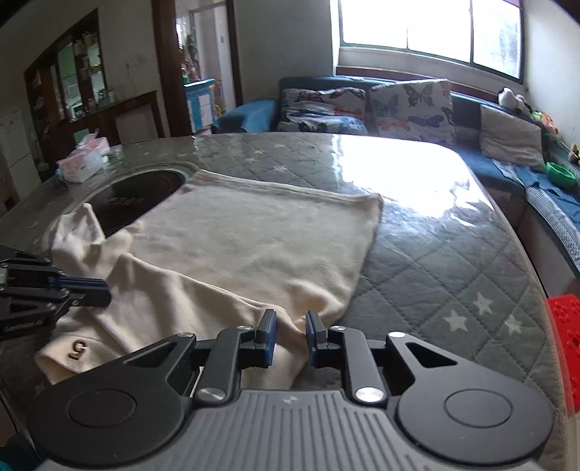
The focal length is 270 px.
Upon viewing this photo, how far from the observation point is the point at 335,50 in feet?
5.835

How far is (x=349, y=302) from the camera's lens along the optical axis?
0.677 ft

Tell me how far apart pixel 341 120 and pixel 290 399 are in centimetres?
177.7

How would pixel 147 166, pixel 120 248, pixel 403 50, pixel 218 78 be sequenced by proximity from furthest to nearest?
pixel 218 78
pixel 403 50
pixel 147 166
pixel 120 248

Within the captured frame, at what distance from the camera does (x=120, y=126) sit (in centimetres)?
218.6

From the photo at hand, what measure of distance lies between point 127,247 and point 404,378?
0.313 m

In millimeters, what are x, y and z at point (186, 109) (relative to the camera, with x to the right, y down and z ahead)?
(-1081, -1462, 2351)

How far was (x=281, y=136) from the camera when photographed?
1.849 ft

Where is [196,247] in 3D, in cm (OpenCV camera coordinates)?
(-9.9, -0.3, 27.0)

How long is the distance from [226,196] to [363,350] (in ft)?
1.035

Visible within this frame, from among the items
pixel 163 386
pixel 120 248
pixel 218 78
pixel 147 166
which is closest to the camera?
pixel 163 386

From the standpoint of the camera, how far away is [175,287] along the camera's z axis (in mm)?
207

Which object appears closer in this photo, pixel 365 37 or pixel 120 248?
pixel 120 248

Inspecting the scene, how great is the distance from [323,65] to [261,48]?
51.7 cm

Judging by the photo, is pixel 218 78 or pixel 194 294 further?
pixel 218 78

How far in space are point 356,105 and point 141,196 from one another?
171.4cm

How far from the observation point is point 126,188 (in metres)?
0.430

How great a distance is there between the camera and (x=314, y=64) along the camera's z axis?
5.612ft

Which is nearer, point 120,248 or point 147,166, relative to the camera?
point 120,248

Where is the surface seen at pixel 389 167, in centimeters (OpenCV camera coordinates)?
(16.4, -13.8, 40.8)

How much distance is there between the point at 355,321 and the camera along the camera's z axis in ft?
0.635

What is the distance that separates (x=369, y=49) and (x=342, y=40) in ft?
1.049

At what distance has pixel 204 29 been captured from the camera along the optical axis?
9.868ft
